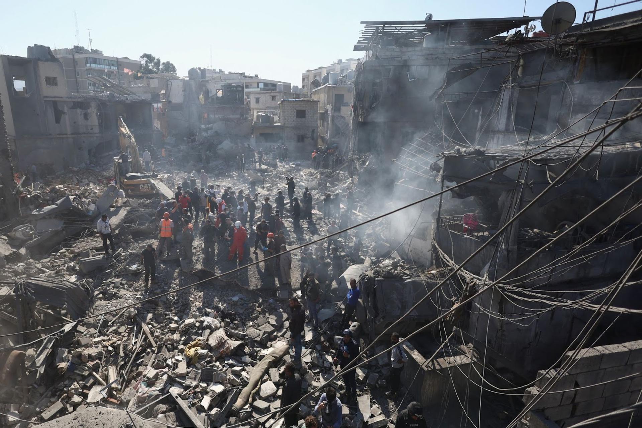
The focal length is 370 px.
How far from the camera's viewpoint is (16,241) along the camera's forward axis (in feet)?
41.3

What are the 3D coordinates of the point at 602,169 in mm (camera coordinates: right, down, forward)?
(6994, -1107, 9156)

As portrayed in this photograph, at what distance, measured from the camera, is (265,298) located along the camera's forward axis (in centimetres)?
1024

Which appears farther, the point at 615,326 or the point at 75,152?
the point at 75,152

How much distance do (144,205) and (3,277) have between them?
18.4ft

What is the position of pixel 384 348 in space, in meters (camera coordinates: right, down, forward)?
(1.45, 3.07, 8.39)

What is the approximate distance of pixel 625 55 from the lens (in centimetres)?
1110

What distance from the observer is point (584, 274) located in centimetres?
826

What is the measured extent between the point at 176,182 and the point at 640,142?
21566 mm

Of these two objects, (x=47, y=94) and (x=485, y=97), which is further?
(x=47, y=94)

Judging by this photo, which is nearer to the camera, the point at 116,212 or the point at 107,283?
the point at 107,283

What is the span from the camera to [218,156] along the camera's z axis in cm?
2931

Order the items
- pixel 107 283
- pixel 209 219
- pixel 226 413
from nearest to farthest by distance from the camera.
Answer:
pixel 226 413
pixel 107 283
pixel 209 219

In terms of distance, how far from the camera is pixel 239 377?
23.6 feet

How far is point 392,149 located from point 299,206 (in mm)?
11295

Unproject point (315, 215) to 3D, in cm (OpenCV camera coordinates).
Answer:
(-27, 5, 1680)

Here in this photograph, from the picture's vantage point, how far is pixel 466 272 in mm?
7699

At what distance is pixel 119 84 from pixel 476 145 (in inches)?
1402

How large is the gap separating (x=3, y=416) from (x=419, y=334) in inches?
322

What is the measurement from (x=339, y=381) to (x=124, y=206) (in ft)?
39.5

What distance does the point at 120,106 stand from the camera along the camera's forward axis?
33438 mm

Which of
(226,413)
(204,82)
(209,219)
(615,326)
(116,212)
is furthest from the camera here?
(204,82)

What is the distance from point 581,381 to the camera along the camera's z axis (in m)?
5.70
